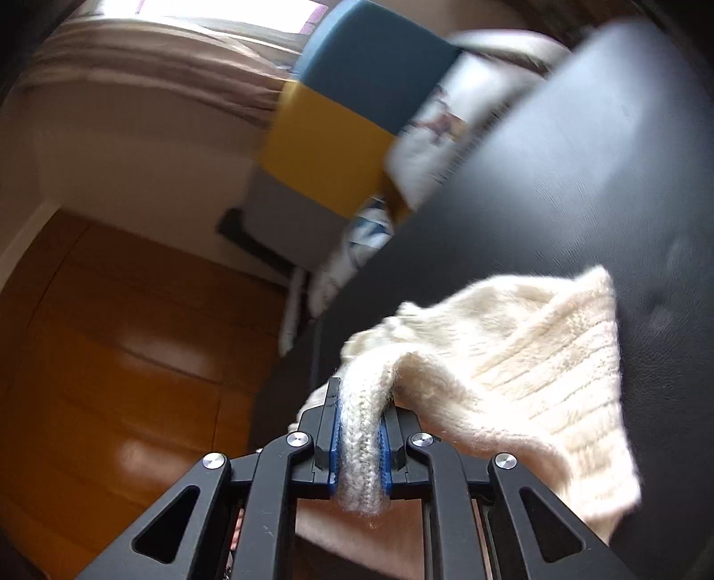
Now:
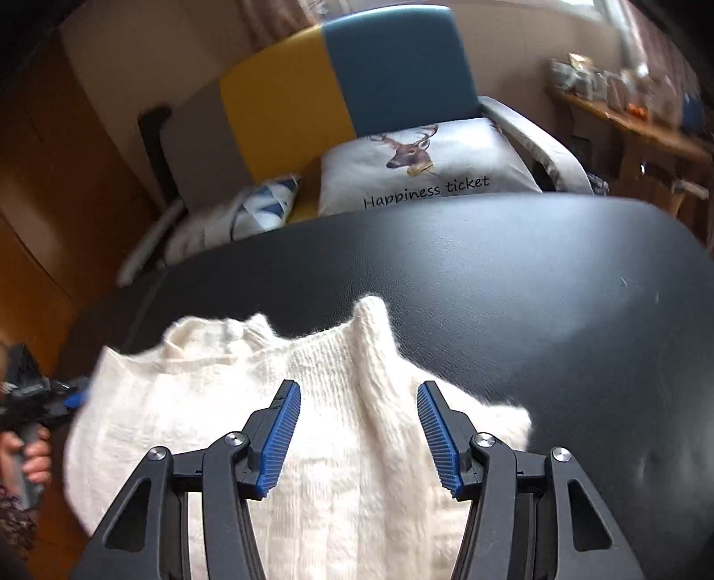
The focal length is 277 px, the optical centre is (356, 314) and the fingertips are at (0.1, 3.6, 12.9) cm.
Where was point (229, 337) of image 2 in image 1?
[391, 329]
